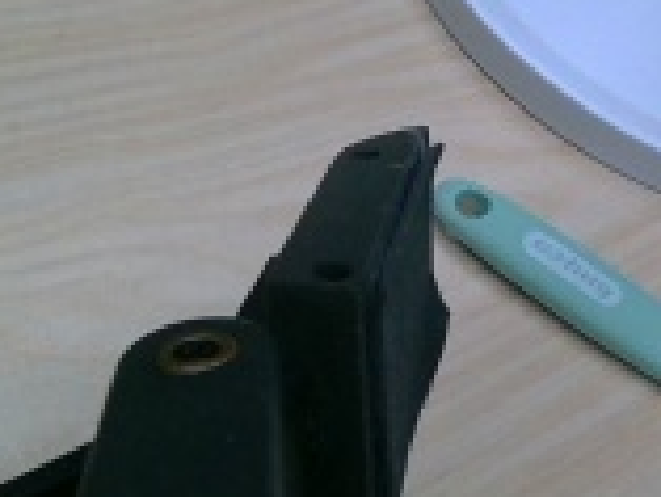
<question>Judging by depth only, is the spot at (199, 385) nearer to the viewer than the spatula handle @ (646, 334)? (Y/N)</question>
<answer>Y.</answer>
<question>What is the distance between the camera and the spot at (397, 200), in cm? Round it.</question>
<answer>9 centimeters.</answer>
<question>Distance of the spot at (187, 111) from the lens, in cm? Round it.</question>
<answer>21 centimeters.</answer>
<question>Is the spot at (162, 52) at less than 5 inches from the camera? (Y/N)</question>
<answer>N.</answer>
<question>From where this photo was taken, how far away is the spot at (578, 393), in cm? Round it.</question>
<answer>18 centimeters.</answer>
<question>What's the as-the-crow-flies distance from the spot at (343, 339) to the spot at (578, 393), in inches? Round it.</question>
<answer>5 inches.</answer>
